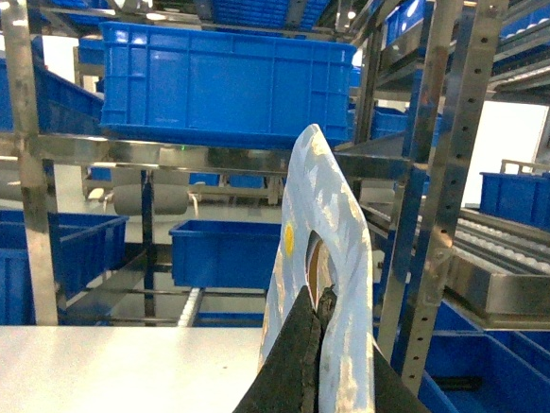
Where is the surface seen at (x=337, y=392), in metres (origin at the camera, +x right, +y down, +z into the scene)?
(0.012, 0.035, 0.071)

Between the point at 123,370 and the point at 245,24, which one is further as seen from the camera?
the point at 245,24

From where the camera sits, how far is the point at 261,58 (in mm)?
622

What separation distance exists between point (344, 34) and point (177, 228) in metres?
0.74

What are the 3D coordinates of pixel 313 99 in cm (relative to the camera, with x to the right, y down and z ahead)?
(6.6, -18.2, 64.8)

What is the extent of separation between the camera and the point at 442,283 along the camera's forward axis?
0.75 meters

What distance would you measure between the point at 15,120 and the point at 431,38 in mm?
681

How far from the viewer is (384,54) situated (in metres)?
1.19

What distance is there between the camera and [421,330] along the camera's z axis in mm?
778

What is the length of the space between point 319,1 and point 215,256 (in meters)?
0.72

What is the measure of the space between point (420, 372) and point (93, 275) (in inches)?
35.18

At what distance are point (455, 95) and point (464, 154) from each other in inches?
4.24

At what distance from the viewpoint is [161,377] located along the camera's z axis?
60.4cm

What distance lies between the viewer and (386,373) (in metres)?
0.07

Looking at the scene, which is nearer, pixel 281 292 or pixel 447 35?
pixel 281 292

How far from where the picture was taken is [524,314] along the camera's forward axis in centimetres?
68.1

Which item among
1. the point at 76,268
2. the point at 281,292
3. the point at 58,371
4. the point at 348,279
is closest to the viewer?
the point at 348,279

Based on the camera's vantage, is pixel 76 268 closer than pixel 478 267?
No

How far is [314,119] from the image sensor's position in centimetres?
65.4

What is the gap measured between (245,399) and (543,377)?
1.26m

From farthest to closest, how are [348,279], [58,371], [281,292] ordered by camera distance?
[58,371]
[281,292]
[348,279]

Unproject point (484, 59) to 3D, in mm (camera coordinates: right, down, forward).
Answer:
(365, -258, 656)

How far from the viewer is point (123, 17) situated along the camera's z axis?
1.02m
